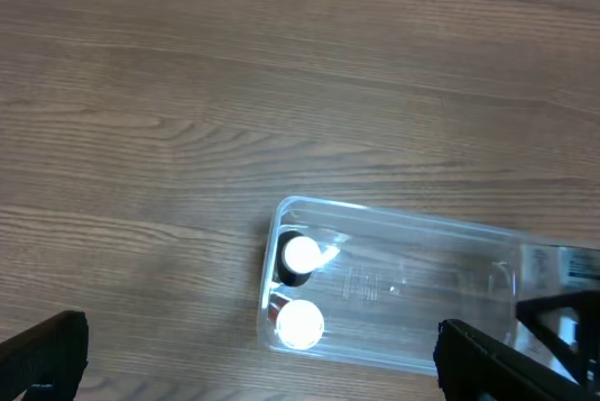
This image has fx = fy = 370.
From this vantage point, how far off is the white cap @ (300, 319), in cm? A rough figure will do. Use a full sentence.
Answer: From the viewpoint of this photo, the white cap @ (300, 319) is 26 centimeters away.
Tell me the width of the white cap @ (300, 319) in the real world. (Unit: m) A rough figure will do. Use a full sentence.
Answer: The true width of the white cap @ (300, 319) is 0.03 meters.
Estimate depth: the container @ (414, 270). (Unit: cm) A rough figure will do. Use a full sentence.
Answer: From the lens, the container @ (414, 270) is about 42 centimeters away.
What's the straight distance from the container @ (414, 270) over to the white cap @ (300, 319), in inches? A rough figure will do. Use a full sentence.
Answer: The estimated distance from the white cap @ (300, 319) to the container @ (414, 270) is 9 inches.
